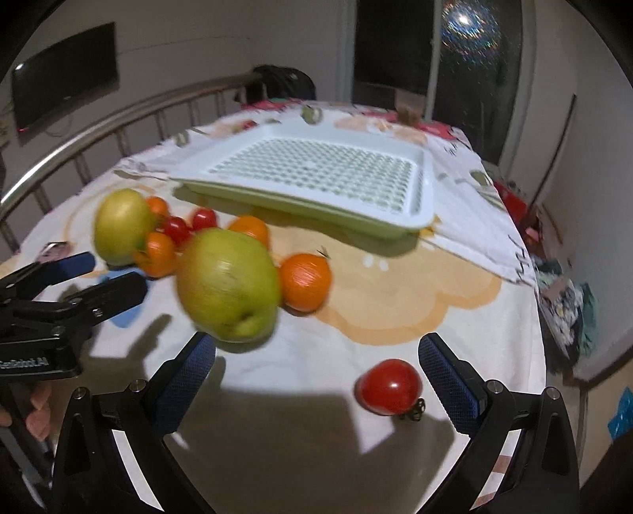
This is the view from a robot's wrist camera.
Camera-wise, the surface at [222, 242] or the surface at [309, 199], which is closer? surface at [222, 242]
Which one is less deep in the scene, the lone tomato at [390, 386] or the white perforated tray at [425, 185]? lone tomato
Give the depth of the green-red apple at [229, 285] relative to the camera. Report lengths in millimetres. 112
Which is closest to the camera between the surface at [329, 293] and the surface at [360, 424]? surface at [360, 424]
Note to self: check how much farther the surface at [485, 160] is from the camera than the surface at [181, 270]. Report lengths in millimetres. 1454
